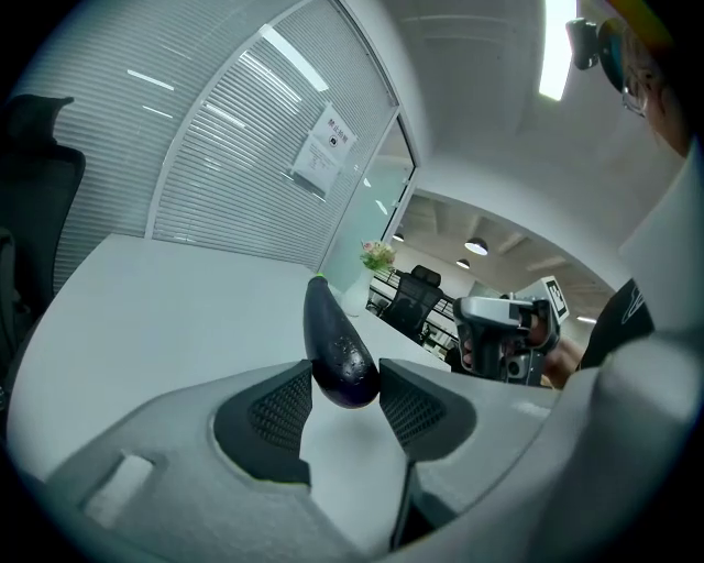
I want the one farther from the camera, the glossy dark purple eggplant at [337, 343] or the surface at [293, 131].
the surface at [293, 131]

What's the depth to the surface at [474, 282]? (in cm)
466.7 centimetres

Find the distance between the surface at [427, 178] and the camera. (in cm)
203.7 centimetres

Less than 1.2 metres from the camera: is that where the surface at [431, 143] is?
no

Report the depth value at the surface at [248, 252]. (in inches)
32.6 inches

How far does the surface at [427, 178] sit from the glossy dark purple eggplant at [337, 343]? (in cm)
268.1 centimetres

